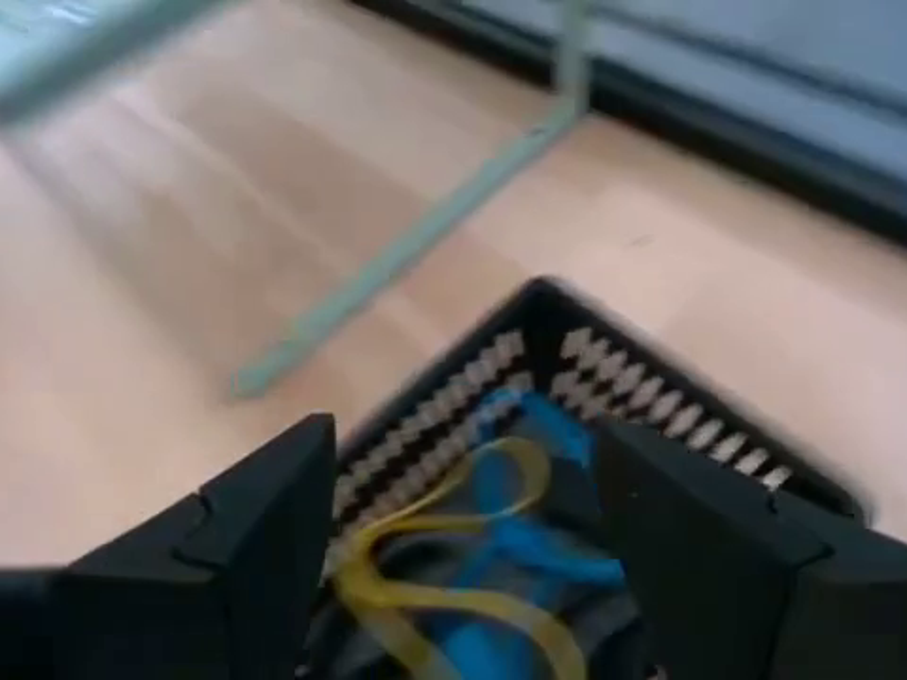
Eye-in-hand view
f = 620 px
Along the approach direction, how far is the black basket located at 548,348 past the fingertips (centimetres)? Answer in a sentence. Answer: The black basket located at 548,348 lies ahead of the gripper tips, along the gripper axis, by 10.4 cm.
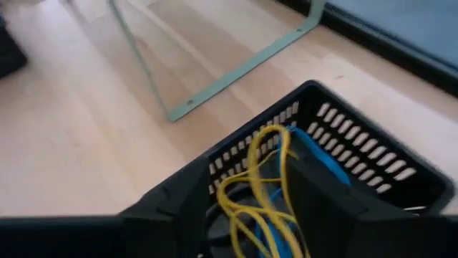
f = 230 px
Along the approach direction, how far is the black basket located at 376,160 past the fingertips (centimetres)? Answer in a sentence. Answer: The black basket located at 376,160 lies ahead of the gripper tips, along the gripper axis, by 5.3 cm.
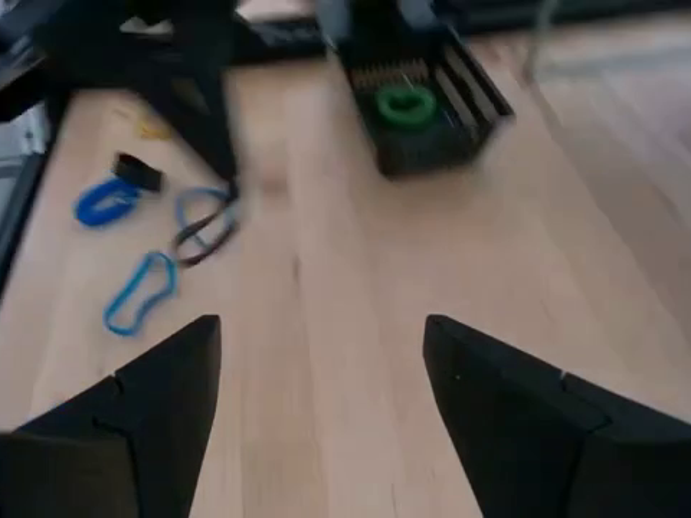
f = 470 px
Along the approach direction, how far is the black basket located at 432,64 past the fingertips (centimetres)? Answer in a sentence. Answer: The black basket located at 432,64 lies ahead of the gripper tips, along the gripper axis, by 40.8 cm.
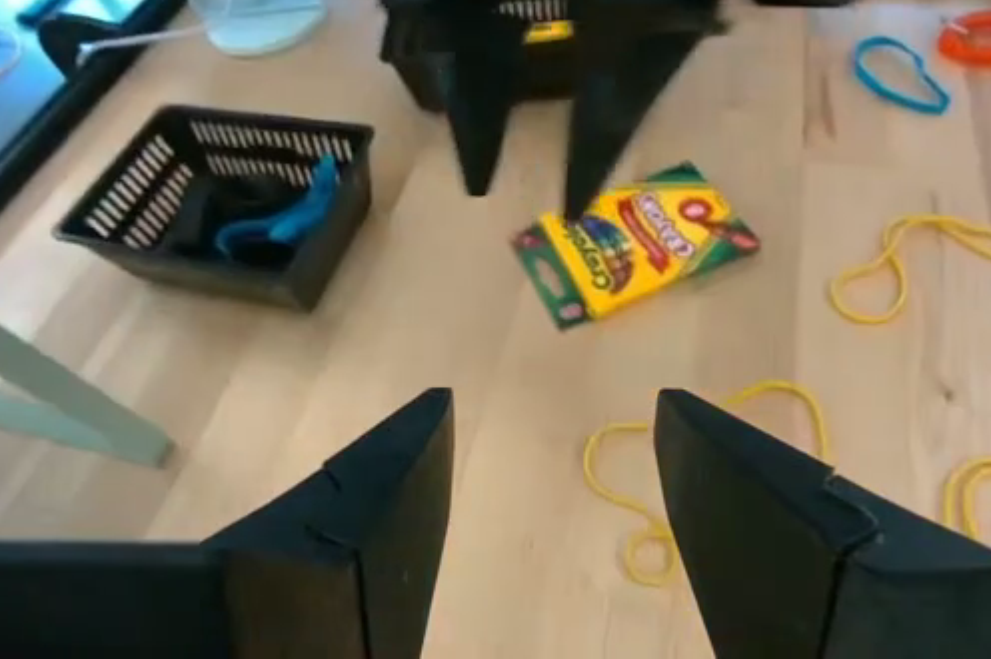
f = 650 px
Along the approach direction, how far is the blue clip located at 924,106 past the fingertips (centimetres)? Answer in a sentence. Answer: The blue clip located at 924,106 lies ahead of the gripper tips, along the gripper axis, by 31.3 cm.
